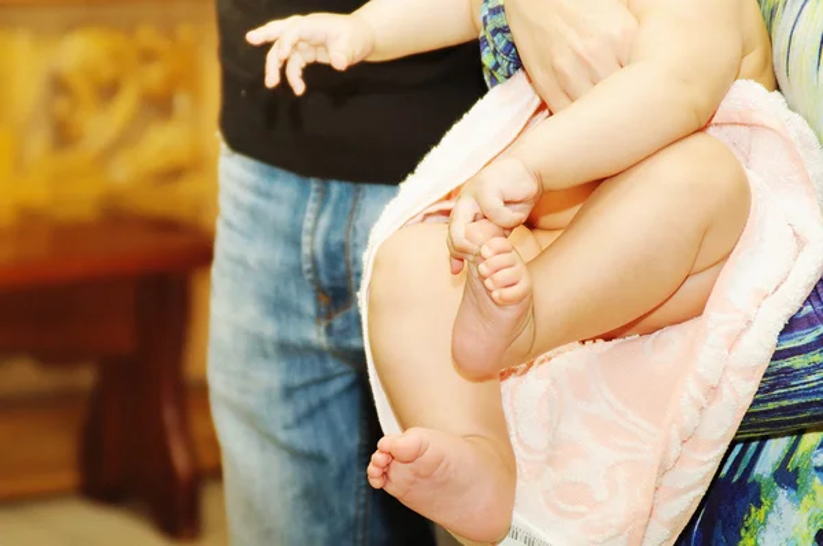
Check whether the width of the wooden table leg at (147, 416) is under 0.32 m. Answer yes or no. yes
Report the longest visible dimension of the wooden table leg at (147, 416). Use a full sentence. The object referred to as the wooden table leg at (147, 416) is roughly 0.4 m long.
